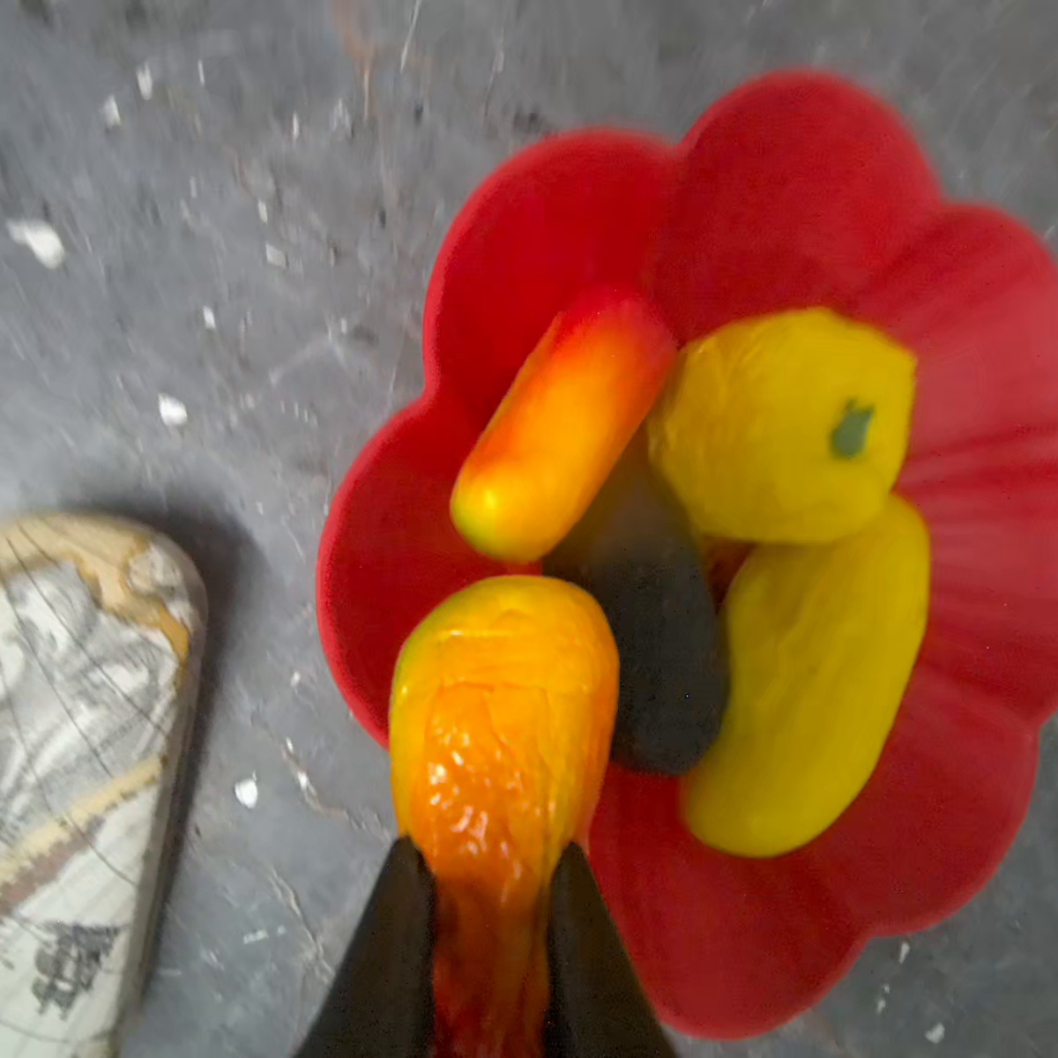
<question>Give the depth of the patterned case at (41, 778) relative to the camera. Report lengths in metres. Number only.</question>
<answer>0.147</answer>
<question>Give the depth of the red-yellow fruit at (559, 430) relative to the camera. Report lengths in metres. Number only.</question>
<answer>0.151</answer>
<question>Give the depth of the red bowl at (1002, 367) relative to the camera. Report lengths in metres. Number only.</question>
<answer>0.196</answer>
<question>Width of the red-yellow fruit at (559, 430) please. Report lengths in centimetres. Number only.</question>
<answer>3.5</answer>
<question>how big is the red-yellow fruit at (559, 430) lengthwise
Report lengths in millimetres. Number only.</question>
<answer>82</answer>
